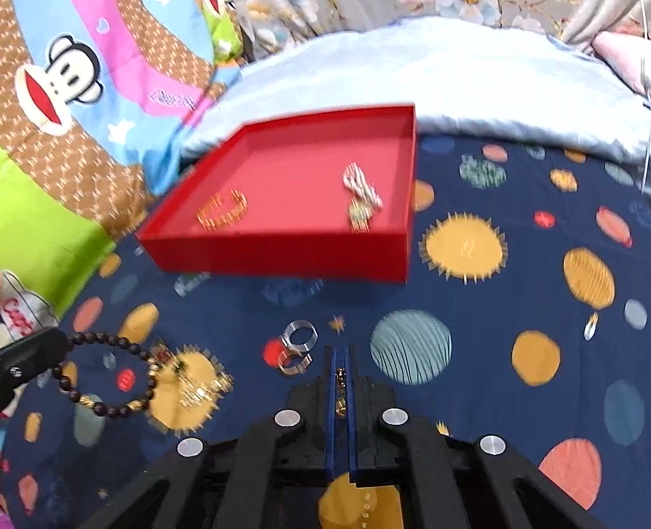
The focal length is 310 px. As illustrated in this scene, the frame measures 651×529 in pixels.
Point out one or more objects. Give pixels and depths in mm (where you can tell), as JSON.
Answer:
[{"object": "bead bracelet", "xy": [107, 374]}, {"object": "bedspread", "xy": [516, 344], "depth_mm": 162}]

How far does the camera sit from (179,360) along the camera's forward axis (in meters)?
0.213

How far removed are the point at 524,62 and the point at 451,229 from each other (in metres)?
0.672

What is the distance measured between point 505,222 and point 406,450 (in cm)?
23.1

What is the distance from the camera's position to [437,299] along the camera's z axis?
0.199 metres

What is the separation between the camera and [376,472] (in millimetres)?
62

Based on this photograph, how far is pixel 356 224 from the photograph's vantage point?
251mm

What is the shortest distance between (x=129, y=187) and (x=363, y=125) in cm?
36.2

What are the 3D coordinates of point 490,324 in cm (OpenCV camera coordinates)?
(10.5, 3.7, 17.7)

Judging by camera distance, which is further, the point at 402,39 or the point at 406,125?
the point at 402,39

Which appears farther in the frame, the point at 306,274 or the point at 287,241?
the point at 306,274

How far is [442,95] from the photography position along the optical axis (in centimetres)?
38.1

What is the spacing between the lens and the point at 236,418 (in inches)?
6.87

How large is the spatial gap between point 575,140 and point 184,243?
18.03 inches

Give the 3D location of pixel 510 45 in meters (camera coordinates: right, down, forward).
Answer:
(0.528, -0.660, 0.631)

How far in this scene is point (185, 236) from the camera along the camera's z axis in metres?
0.233

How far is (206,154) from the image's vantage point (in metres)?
0.469

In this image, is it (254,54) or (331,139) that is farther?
(254,54)
